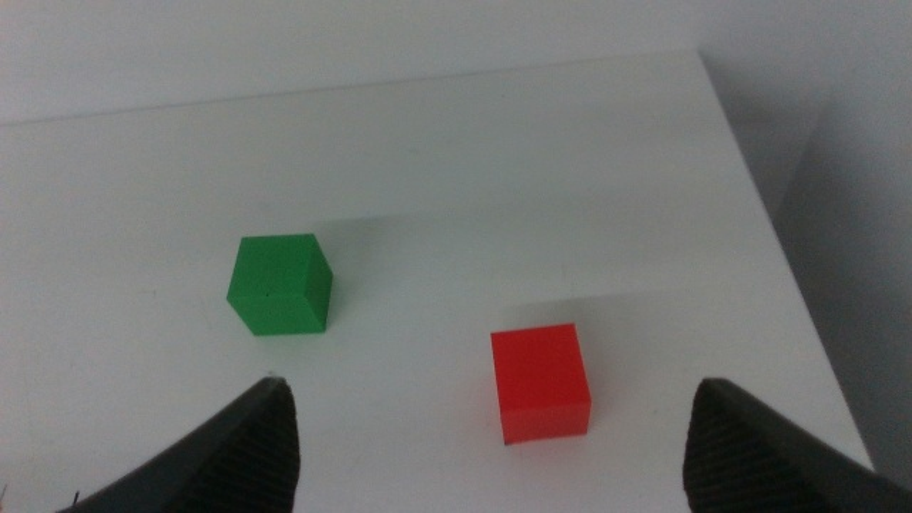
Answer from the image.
### Going by the picture, should the green cube at [280, 287] be shifted left or right to make it less off-centre?
right

### In the camera's view, should the gripper head left or right to get from the red cube at [543, 386] to the green cube at [280, 287]?
left

